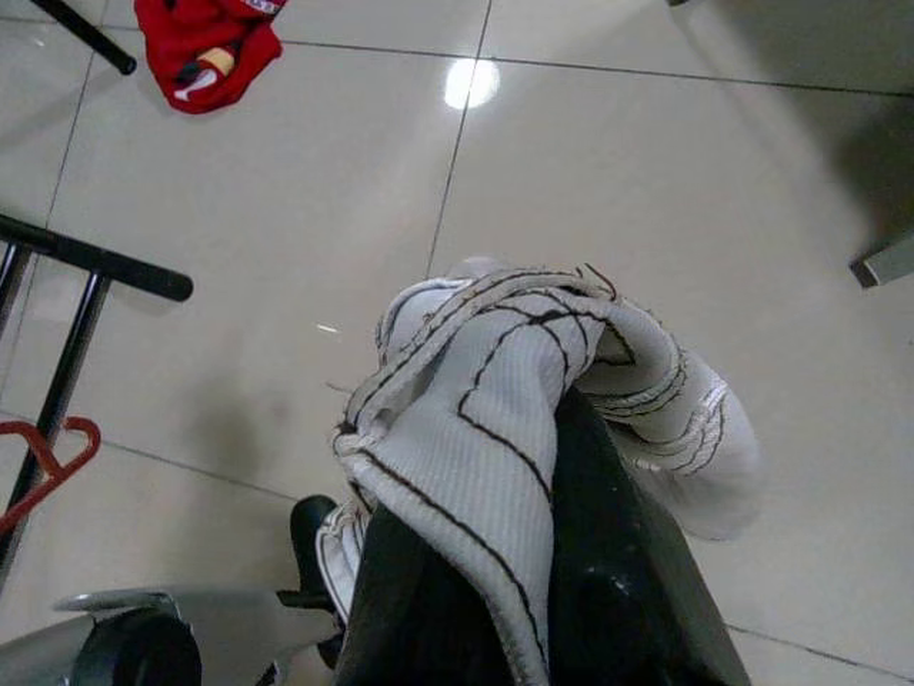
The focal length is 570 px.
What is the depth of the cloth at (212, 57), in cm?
73.2
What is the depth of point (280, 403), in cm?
68.3
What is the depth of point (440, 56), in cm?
68.6
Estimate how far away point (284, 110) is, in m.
0.717
